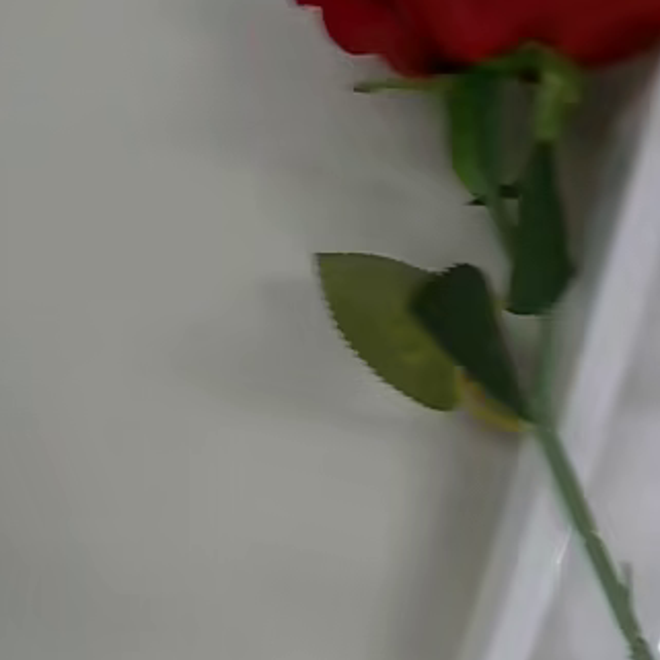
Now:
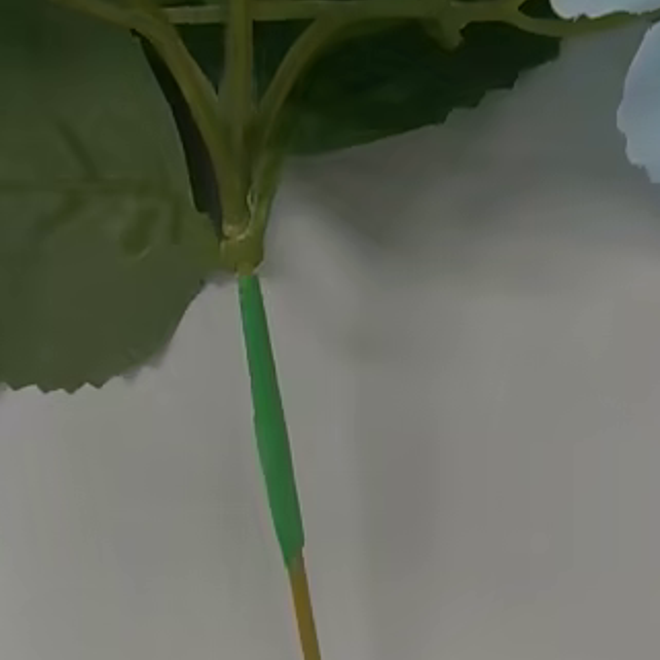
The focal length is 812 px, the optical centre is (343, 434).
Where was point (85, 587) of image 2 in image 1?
out of view
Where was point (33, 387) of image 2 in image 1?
out of view
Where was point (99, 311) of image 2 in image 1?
out of view
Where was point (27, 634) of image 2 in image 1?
out of view
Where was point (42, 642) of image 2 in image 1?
out of view
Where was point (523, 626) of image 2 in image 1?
out of view
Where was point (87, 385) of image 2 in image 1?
out of view
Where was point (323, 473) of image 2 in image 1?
out of view
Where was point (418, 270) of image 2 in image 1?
out of view
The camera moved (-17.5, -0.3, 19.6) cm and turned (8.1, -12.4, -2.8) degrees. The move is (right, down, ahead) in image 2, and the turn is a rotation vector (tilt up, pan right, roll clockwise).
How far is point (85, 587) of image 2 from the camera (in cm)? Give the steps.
In image 1: out of view, so can't triangulate
Depth ≈ 17.5 cm
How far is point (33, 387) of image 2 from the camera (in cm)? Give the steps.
In image 1: out of view, so can't triangulate
Depth ≈ 17.1 cm
